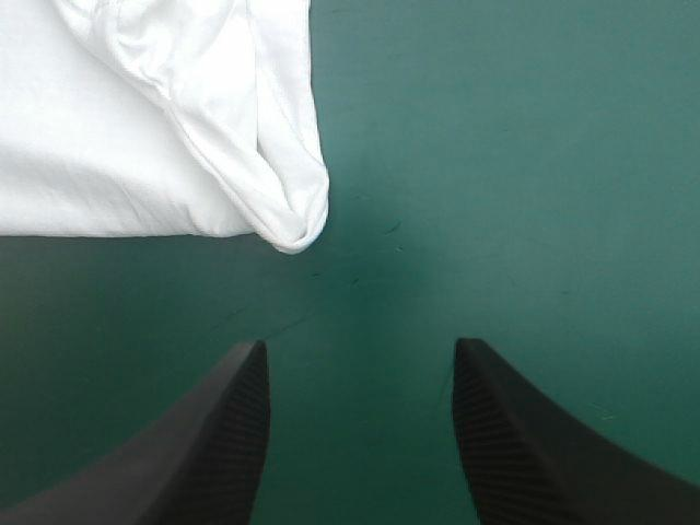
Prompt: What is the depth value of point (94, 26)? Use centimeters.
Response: 24.9

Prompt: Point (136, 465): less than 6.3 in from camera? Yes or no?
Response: yes

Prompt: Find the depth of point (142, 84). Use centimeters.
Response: 24.8

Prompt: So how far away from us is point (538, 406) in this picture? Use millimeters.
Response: 88

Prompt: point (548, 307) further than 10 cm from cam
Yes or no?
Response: yes

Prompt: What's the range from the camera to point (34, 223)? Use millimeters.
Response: 256

